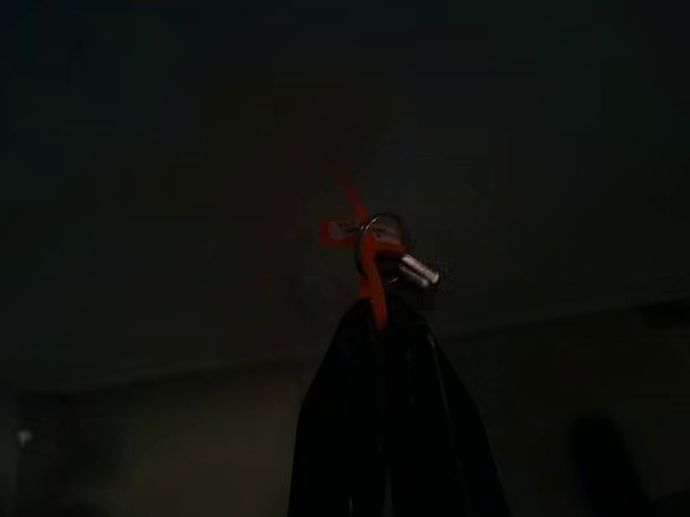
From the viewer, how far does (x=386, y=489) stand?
0.067m

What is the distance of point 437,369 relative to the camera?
0.256 ft

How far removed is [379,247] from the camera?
0.116 meters

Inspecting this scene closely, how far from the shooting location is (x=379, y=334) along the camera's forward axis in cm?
9.0

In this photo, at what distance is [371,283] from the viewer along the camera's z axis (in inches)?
4.11

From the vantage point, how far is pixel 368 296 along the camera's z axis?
0.330 feet

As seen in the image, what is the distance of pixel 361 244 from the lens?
0.113m

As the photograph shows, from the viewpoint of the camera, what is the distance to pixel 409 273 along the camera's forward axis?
131 mm

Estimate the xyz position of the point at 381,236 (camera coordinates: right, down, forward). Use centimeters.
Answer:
(1.0, -0.6, 11.8)

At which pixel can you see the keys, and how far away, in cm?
[381,251], 11.7 cm
